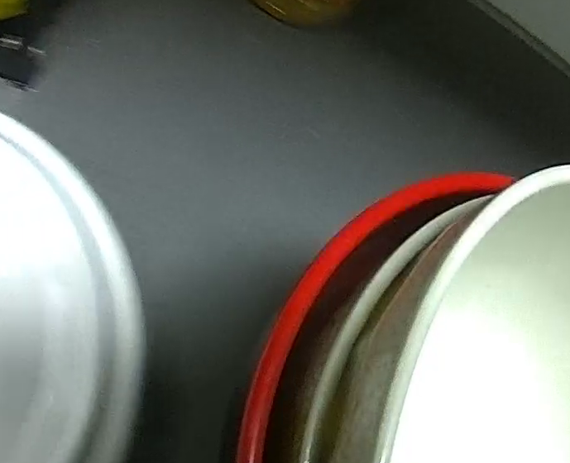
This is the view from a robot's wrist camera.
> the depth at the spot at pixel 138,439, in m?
0.246 metres.
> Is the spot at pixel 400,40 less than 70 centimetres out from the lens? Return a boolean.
True
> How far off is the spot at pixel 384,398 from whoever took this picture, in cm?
10.6 centimetres.
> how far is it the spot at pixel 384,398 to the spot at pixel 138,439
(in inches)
6.8 inches.
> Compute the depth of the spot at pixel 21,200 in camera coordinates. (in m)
0.234 metres.
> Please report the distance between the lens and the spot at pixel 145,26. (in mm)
337 millimetres.
